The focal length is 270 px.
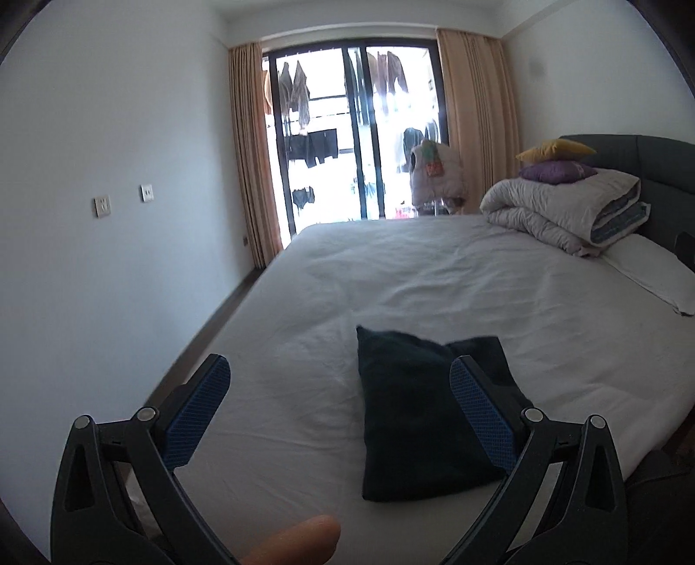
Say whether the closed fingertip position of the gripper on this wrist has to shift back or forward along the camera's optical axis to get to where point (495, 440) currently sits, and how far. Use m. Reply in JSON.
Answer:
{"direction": "back", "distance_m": 0.066}

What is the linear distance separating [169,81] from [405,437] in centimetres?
209.8

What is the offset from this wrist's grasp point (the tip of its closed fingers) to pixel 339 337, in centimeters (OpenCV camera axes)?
(-0.2, 8.4, 40.5)

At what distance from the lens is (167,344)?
4.151ft

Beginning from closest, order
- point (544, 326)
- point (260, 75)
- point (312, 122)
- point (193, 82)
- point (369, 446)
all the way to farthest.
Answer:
point (369, 446), point (544, 326), point (193, 82), point (260, 75), point (312, 122)

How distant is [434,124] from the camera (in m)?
2.591

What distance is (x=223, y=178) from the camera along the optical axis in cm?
208.2

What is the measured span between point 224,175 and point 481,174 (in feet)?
8.479

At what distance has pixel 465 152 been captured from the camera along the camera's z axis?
7.795 ft

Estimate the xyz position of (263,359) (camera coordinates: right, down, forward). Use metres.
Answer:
(-0.148, 0.152, 0.480)

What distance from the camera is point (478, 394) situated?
0.082 m

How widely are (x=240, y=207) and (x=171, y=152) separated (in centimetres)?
114.8

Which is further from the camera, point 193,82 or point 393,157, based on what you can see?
point 393,157

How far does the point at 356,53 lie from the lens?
224.3 centimetres

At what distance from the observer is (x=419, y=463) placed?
24.8cm

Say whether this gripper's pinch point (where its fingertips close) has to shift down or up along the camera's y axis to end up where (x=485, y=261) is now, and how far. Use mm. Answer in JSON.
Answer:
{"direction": "up", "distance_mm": 102}

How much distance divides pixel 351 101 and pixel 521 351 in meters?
2.986

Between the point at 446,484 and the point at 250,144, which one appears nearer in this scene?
the point at 446,484

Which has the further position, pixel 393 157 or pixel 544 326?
pixel 393 157

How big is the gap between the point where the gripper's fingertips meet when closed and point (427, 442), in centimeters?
24.3

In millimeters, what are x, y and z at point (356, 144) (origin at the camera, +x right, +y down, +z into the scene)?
(172, -1504, 2713)

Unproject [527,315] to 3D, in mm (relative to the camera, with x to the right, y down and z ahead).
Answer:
(469, 91, 551)

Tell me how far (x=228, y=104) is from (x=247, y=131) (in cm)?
37.8

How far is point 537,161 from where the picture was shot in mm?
1240

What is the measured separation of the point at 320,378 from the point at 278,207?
8.841 feet

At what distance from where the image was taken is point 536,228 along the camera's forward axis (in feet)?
3.839

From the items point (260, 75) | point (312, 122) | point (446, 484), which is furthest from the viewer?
point (312, 122)
